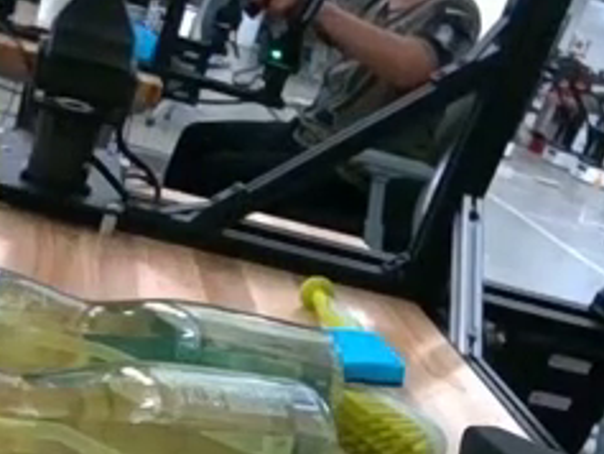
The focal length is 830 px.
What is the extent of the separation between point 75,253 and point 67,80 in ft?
0.480

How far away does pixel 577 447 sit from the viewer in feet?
3.168

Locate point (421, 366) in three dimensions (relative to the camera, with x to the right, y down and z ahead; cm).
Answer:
(9.9, 11.9, 72.2)

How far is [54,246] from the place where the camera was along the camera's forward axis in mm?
700

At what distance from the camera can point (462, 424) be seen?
2.066 ft

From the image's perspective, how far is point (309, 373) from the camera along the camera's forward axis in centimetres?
44.7

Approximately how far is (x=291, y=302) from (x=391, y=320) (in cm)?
10.6

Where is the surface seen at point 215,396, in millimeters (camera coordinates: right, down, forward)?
(-41, 80, 385)

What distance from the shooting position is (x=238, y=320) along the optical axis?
0.458 meters

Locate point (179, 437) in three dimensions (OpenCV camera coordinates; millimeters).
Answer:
(-56, 97, 373)

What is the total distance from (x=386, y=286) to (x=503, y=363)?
155mm

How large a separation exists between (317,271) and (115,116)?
0.267 m

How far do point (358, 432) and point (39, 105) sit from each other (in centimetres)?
40.9

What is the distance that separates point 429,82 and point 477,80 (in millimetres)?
43

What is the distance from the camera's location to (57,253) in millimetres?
682

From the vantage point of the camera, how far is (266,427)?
15.18 inches

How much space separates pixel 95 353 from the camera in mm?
399

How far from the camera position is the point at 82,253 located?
701 mm
